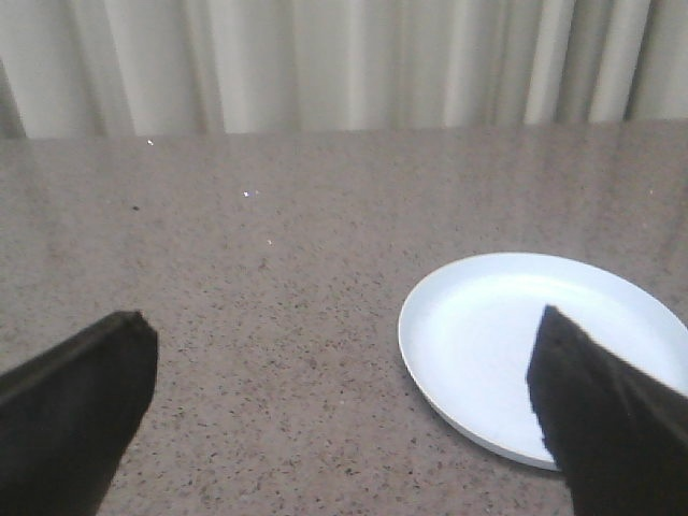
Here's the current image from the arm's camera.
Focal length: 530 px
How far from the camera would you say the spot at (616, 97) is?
It's about 69.8 centimetres away.
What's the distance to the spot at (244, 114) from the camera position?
It's about 71.4 centimetres away.
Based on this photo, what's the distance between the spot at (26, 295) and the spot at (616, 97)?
Just about 70.9 centimetres.
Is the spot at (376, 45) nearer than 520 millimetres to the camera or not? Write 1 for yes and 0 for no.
0
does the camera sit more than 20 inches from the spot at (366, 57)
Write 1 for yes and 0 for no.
1
